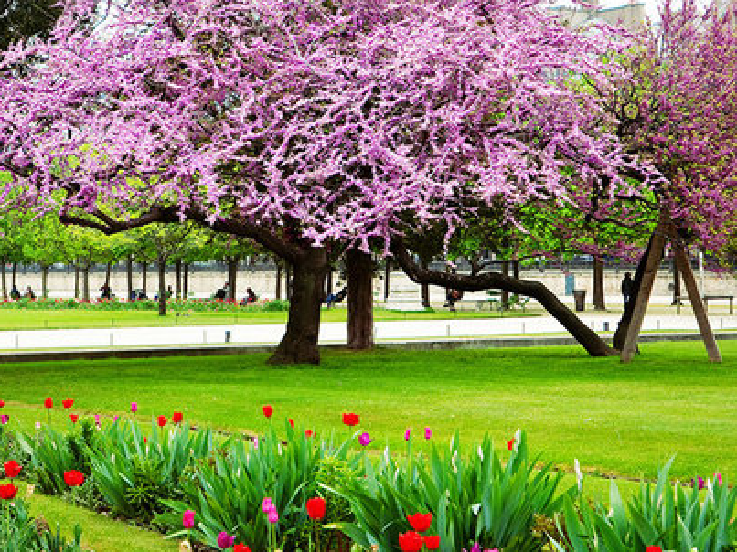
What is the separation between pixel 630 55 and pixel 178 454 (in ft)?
57.0

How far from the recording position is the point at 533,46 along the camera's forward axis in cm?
2129

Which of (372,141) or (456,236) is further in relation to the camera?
(456,236)

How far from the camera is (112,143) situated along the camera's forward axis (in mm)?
20541

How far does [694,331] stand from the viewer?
35114 mm

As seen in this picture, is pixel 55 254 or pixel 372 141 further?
pixel 55 254

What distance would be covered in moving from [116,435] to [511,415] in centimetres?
700

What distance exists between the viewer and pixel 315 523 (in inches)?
292

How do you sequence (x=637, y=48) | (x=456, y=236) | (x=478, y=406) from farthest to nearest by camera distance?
(x=456, y=236) > (x=637, y=48) > (x=478, y=406)

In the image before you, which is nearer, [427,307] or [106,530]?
[106,530]

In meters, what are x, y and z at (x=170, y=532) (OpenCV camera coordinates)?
(-1.28, 1.66, 8.13)

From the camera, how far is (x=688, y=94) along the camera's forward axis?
22985 millimetres

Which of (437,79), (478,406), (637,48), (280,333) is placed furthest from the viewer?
(280,333)

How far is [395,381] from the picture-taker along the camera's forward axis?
19970mm

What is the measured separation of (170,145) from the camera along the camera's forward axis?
2059 centimetres

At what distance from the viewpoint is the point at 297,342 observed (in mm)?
23922

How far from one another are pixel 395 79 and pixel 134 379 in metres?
6.50

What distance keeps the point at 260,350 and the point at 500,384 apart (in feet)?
31.8

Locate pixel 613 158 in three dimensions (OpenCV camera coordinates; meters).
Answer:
(4.24, -2.04, 21.70)

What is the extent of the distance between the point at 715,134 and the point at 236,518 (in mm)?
17573

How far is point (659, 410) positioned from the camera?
15.7m

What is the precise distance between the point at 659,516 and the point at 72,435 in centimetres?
497

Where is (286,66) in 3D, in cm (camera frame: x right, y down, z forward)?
(-136, -346, 2055)
